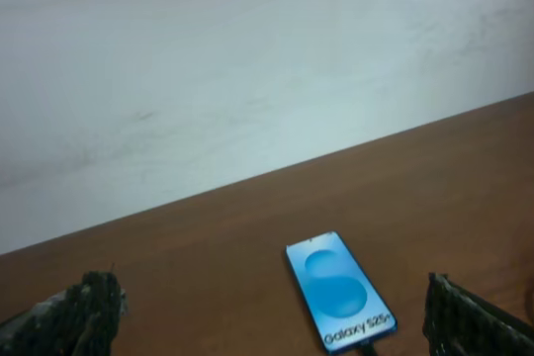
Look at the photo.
- What is the two-direction offset between the gripper axis and the phone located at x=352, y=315?
Options: right by 7 cm, down by 19 cm | left by 7 cm, down by 19 cm | right by 7 cm, up by 19 cm | left by 7 cm, up by 19 cm
- right by 7 cm, down by 19 cm
- Tell me the along-axis distance from the gripper's tips to the phone.
Options: 16 cm | 10 cm | 7 cm
- 16 cm
